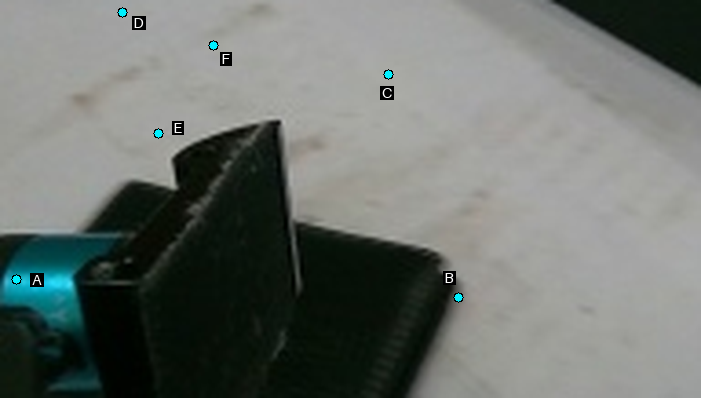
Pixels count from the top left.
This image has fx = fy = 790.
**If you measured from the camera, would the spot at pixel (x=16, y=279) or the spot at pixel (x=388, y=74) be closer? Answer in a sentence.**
That's the spot at pixel (x=16, y=279).

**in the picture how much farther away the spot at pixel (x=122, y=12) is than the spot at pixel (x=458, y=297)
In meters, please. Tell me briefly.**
About 0.108 meters further away.

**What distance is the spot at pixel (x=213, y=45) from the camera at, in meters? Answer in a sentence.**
It's 0.291 meters away.

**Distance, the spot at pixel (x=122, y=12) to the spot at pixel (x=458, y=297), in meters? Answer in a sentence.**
I'd say 0.180 meters.

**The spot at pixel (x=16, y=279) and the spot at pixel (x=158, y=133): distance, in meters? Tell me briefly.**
About 0.179 meters, straight-line.

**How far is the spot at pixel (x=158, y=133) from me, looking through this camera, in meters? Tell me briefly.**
Maybe 0.264 meters.

